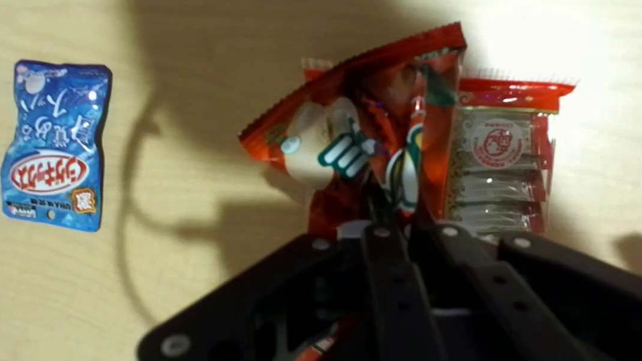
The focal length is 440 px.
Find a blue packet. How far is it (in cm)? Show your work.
Pixel: (52, 156)
Opposite edges: (48, 223), (60, 64)
Apparent span = √((60 − 48)² + (223 − 64)²) = 159 px
Actual span ≈ 11.7 cm
Depth = focal length × actual span / apparent span = 440 × 11.7 / 159 = 32.4 cm
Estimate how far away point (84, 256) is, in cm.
32.5
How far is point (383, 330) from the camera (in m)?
0.08
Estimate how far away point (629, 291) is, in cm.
10.1
